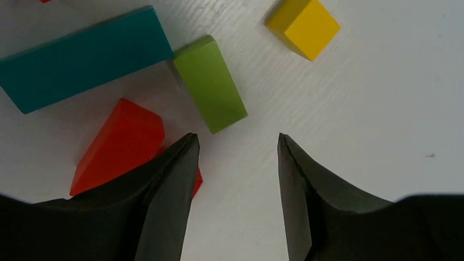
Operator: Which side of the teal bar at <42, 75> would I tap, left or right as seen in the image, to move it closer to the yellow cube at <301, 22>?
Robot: left
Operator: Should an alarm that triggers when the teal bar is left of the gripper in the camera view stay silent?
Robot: no
